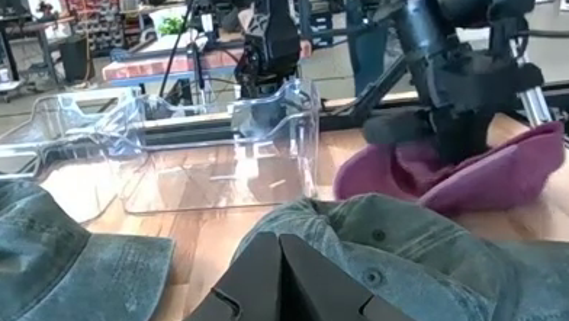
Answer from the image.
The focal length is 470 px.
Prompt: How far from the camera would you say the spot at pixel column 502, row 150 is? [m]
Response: 0.427

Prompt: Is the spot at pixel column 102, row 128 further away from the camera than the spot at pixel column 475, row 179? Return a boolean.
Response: true

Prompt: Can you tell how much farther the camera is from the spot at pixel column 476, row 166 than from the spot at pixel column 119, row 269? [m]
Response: 0.063

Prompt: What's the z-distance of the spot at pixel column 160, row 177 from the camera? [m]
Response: 0.615

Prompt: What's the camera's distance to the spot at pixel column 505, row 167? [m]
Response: 0.435

